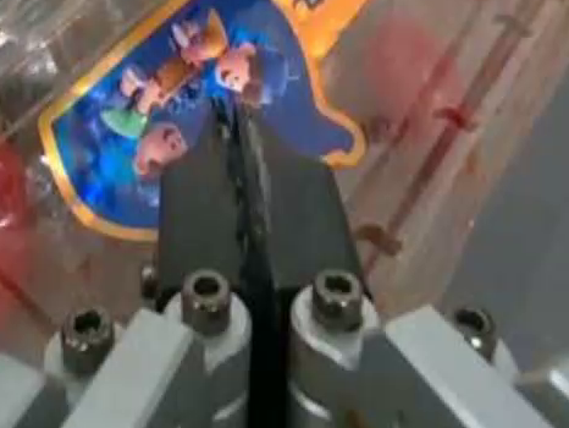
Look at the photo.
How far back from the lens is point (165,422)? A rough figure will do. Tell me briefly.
The distance between the lens and point (165,422) is 7 cm.
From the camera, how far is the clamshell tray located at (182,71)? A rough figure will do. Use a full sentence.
The image puts the clamshell tray located at (182,71) at a depth of 14 cm.
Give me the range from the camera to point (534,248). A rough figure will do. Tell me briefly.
The range from the camera to point (534,248) is 17 cm.
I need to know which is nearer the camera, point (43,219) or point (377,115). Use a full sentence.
Between point (43,219) and point (377,115), the one more in the foreground is point (43,219).
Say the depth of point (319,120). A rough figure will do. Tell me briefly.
Point (319,120) sits 14 cm from the camera.
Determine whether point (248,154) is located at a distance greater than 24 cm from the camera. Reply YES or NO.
NO.
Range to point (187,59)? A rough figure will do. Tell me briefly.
The range from the camera to point (187,59) is 14 cm.
